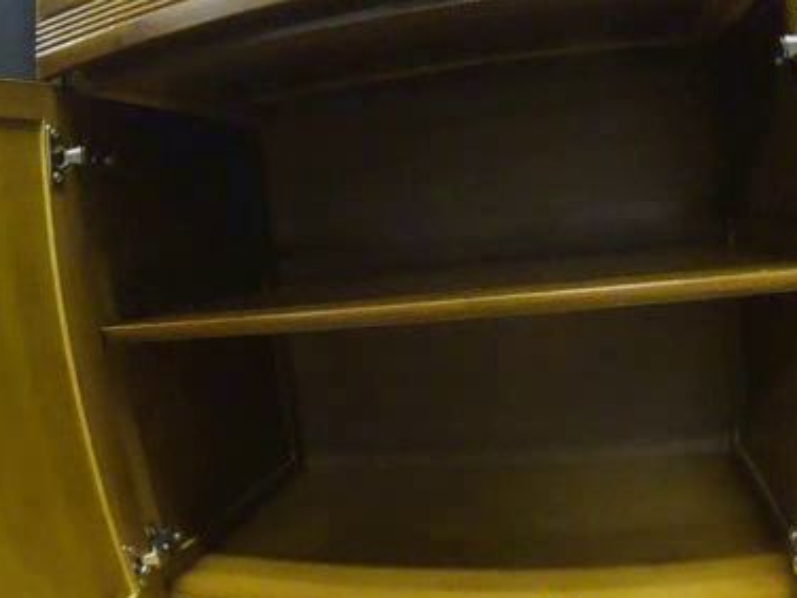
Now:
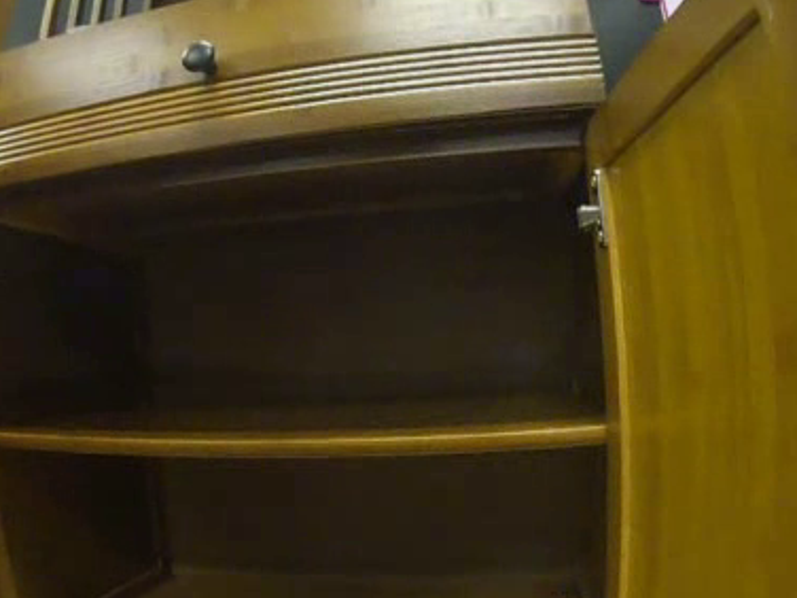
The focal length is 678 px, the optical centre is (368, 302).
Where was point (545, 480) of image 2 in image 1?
[716, 336]
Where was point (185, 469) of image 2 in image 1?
[318, 357]
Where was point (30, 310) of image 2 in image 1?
[151, 193]
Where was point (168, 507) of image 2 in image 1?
[301, 399]
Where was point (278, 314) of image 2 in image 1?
[412, 184]
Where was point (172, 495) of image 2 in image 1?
[305, 385]
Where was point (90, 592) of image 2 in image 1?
[228, 497]
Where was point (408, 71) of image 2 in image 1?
out of view
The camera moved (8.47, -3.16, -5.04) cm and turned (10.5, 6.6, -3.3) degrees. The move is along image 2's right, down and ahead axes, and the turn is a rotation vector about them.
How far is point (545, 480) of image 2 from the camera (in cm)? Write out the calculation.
In image 1: (716, 336)
Lens distortion: too large to triangulate
Depth ≈ 84.5 cm
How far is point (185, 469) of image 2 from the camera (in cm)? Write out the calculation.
In image 1: (318, 357)
Lens distortion: too large to triangulate
Depth ≈ 95.4 cm
